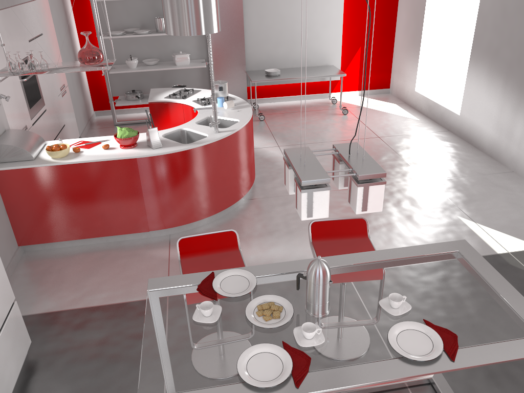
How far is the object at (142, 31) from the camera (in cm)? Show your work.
Edge pixels: (133, 31), (150, 31)
Real size ≈ 25.2 cm
Apparent size = 150 − 133 = 17 px
Focal length ≈ 450 px
Distance = focal length × real size ÷ apparent size = 450 × 25.2 ÷ 17 = 667.1 cm
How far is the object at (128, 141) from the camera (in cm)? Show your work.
Edge pixels: (114, 137), (139, 135)
Real size ≈ 23.1 cm
Apparent size = √((139 − 114)² + (137 − 135)²) = 25 px
Distance = focal length × real size ÷ apparent size = 450 × 23.1 ÷ 25 = 415.8 cm
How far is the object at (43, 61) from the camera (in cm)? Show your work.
Edge pixels: (41, 51), (42, 70)
Real size ≈ 16.1 cm
Apparent size = √((42 − 41)² + (70 − 51)²) = 19 px
Distance = focal length × real size ÷ apparent size = 450 × 16.1 ÷ 19 = 381.3 cm
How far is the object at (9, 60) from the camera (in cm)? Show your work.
Edge pixels: (7, 52), (12, 71)
Real size ≈ 16.6 cm
Apparent size = √((12 − 7)² + (71 − 52)²) = 20 px
Distance = focal length × real size ÷ apparent size = 450 × 16.6 ÷ 20 = 373.5 cm
